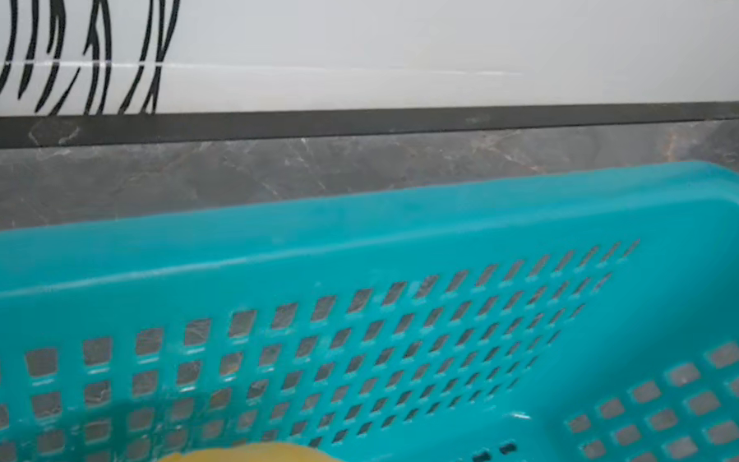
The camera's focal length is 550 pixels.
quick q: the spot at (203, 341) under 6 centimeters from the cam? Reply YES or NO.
NO
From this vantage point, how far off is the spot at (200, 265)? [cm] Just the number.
10.0
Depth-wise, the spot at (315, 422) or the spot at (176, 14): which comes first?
spot at (315, 422)
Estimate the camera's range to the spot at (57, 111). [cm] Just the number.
26.4
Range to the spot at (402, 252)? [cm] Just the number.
13.3
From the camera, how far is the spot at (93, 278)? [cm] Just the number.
8.8
